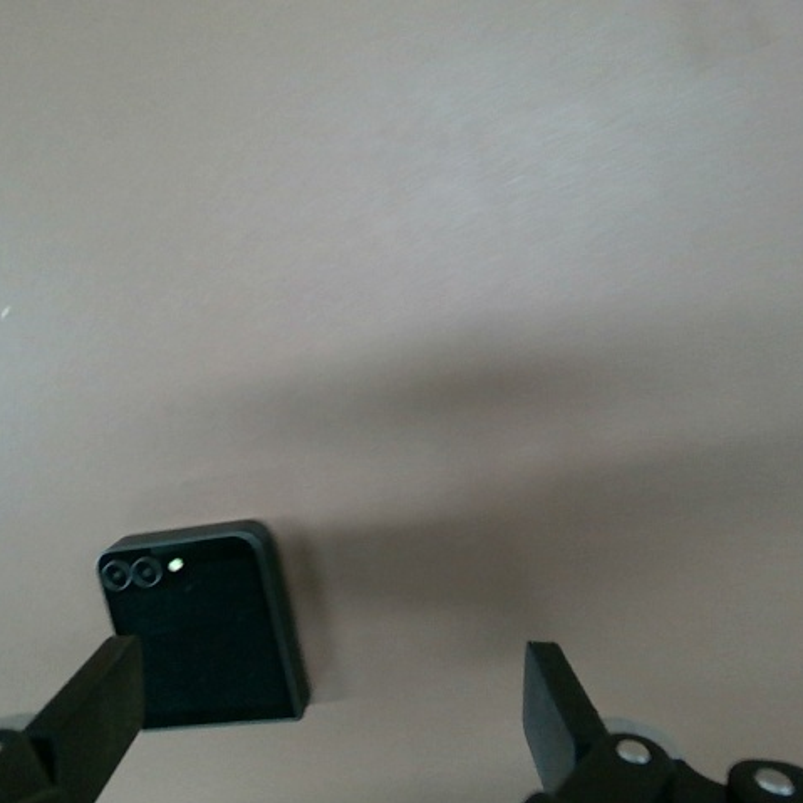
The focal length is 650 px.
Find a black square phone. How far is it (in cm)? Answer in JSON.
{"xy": [200, 595], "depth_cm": 25.5}
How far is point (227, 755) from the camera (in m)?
0.28
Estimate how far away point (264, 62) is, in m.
0.22
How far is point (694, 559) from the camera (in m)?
0.24
